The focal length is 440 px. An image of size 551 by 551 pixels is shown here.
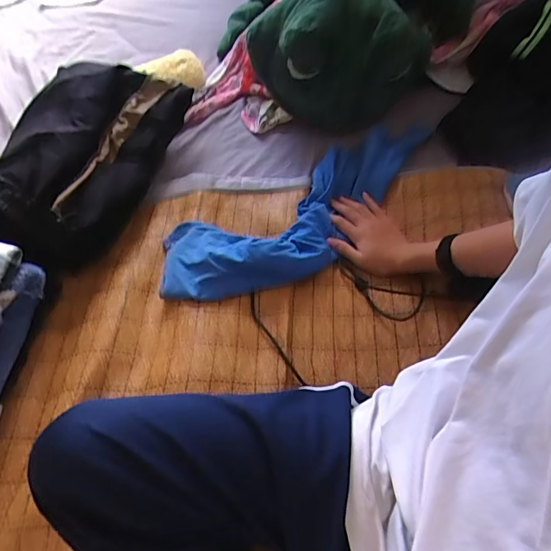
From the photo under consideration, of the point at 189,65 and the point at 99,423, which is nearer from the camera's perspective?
the point at 99,423

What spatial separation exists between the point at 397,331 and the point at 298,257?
0.187 meters

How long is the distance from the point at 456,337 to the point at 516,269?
0.324 ft

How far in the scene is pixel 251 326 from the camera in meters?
0.662

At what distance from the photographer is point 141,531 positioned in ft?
1.371

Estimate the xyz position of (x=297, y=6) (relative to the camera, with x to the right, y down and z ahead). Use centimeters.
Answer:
(3.9, -48.2, 79.3)

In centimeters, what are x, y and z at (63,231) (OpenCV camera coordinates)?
(-32.6, -6.8, 68.0)

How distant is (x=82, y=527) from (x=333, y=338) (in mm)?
391

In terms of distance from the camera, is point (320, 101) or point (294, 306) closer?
point (294, 306)

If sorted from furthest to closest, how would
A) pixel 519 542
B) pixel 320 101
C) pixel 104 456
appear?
pixel 320 101 > pixel 104 456 > pixel 519 542

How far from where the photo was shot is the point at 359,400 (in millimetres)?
571

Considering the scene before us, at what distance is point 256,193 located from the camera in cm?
81.5

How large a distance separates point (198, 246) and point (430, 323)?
1.246 feet

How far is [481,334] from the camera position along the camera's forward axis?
1.493 feet

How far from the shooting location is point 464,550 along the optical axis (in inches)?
13.61

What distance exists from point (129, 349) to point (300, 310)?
25.9cm

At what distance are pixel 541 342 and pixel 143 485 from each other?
14.37 inches

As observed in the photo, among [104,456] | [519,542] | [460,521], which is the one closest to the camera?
[519,542]

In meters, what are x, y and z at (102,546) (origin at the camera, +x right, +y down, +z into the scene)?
(-0.164, 0.256, 0.417)

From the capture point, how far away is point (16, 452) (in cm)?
57.5

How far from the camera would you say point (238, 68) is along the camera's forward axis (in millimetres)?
1021

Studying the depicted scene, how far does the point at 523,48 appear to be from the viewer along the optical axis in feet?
2.662

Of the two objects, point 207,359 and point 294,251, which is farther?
point 294,251
